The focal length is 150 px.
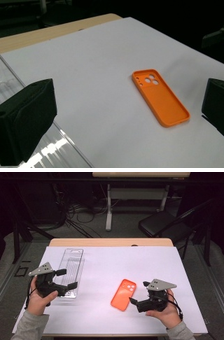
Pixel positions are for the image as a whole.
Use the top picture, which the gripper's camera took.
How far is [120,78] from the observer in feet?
1.216

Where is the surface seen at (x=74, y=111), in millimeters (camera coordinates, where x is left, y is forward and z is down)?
(68, 282, 51)

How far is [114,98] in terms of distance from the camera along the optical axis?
1.054ft

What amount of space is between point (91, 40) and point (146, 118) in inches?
11.49

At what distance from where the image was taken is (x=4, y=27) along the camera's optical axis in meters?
1.548

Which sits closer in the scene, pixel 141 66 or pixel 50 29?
pixel 141 66

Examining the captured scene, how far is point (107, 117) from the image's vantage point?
0.285 metres

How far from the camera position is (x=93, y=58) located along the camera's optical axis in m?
0.406

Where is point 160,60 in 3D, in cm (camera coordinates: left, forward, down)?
(-15.0, 46.2, -7.2)

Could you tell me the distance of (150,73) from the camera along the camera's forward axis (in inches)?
15.62

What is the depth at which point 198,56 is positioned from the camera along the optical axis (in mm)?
530

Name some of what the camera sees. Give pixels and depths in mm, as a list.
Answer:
- case (160, 96): 348 mm

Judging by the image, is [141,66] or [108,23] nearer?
[141,66]

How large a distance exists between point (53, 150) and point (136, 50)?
0.360 m

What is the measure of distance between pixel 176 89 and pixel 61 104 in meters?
0.274

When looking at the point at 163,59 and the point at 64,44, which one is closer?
the point at 64,44

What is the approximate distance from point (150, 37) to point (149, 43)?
5.1 cm

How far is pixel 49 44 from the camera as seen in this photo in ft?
1.357
